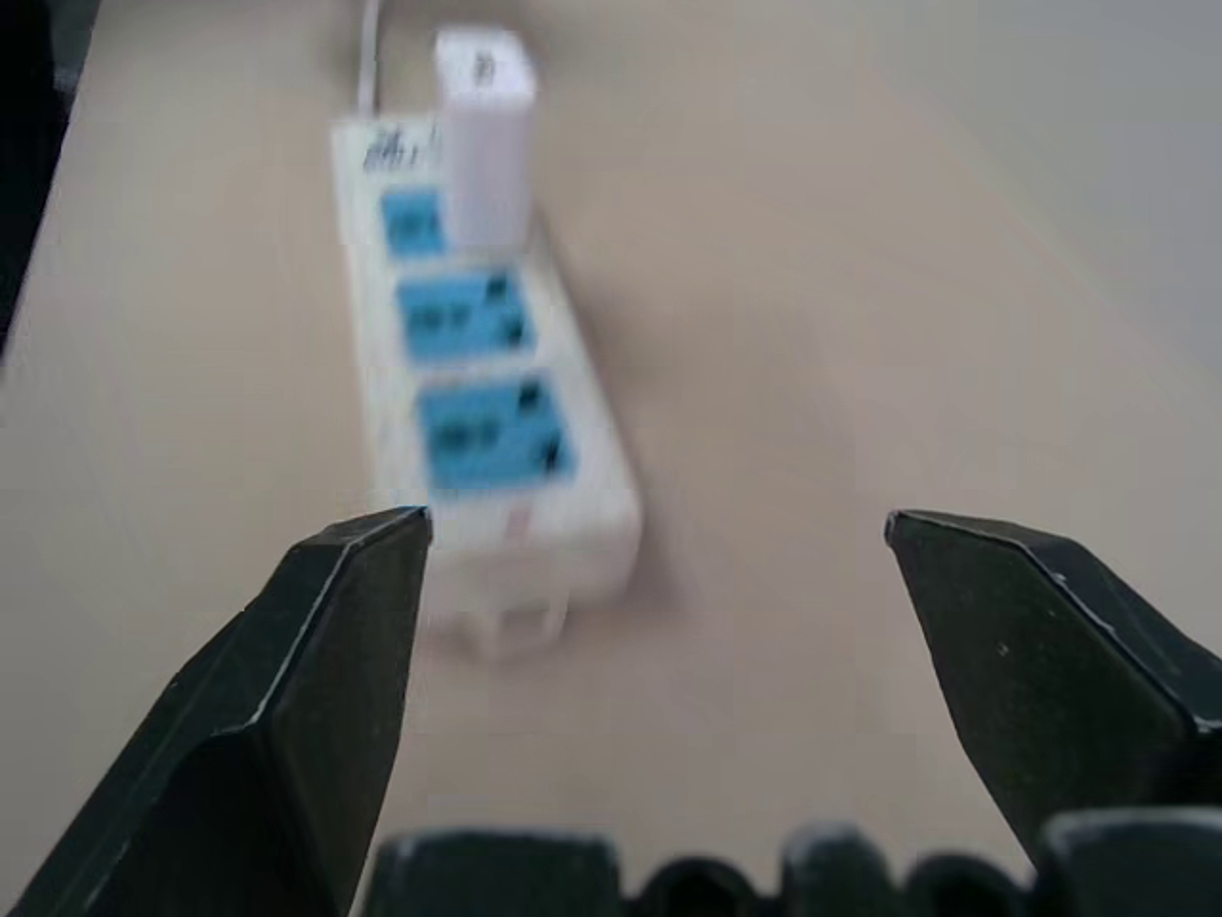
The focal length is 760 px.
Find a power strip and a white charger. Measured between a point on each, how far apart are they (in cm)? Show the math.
Power strip: at (485, 392), depth ≈ 19.2 cm
White charger: at (478, 130), depth ≈ 19.7 cm
Offset in the image plane ≈ 6.9 cm
Depth offset = 19.7 − 19.2 = 0.5 cm
Straight-line distance = √(offset in the image plane² + depth offset²) = √(6.9² + 0.5²) = 6.9 cm
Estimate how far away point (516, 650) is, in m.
0.187
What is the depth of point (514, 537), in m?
0.169
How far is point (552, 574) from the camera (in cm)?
18.2
